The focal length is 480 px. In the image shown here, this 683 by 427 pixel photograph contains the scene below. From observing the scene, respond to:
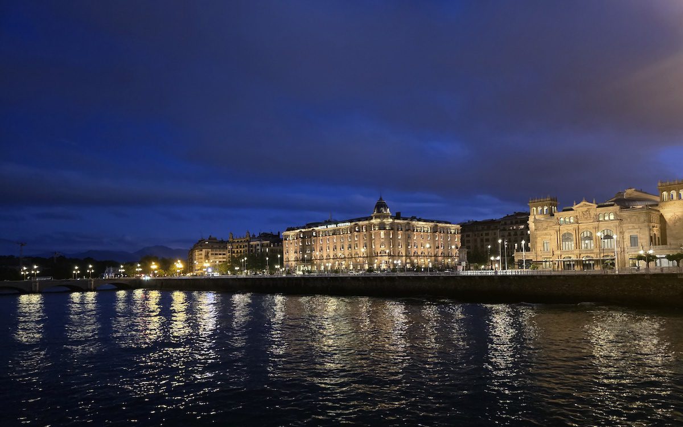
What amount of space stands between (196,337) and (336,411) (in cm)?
2955

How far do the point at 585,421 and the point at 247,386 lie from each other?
18683 mm

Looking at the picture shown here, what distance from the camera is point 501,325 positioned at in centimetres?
5206

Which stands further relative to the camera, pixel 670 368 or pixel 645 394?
pixel 670 368

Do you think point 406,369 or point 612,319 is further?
point 612,319

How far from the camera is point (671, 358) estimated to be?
34.0m

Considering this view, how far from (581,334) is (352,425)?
31176mm

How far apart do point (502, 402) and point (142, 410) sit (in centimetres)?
1904

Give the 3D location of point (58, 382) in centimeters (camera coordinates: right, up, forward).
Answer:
(-1869, -1116, 3166)

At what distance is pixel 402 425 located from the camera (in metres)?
22.1

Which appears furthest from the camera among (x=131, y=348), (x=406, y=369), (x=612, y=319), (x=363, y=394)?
(x=612, y=319)

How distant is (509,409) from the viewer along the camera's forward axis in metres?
23.9

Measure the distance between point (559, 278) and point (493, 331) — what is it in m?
37.2

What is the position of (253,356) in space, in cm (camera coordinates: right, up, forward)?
(-711, -1152, 3869)

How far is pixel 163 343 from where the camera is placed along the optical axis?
1849 inches

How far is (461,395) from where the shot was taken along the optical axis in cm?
2652

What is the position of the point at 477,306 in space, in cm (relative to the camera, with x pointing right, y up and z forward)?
(2178, -1484, 7681)

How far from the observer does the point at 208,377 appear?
32188mm

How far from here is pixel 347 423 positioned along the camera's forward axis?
22.6 meters

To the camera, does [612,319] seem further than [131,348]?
Yes

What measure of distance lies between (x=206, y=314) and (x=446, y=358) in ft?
159

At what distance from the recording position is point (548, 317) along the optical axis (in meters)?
58.0

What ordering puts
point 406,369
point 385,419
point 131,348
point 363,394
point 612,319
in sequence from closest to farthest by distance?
point 385,419, point 363,394, point 406,369, point 131,348, point 612,319
